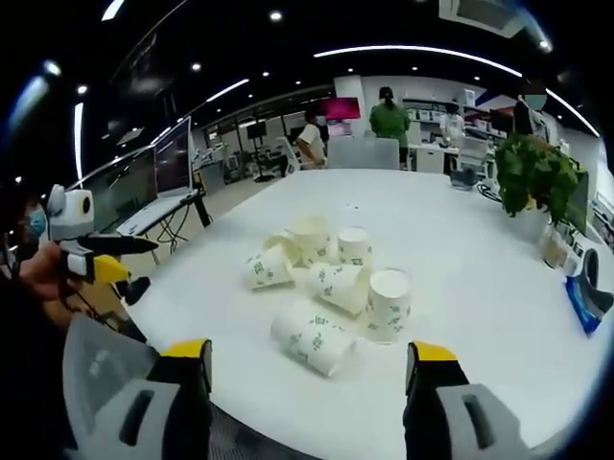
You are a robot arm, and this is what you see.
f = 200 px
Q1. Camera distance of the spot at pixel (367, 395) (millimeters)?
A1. 181 millimeters from the camera.

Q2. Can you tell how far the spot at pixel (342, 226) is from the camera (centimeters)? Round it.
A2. Looks like 53 centimeters.

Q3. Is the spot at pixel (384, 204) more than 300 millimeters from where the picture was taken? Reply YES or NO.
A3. YES

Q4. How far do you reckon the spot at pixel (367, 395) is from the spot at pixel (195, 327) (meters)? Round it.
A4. About 0.30 meters, straight-line.

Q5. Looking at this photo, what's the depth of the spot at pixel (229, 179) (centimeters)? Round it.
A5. Depth: 475 centimeters.

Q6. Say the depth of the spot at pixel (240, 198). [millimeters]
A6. Roughly 3420 millimeters from the viewpoint.

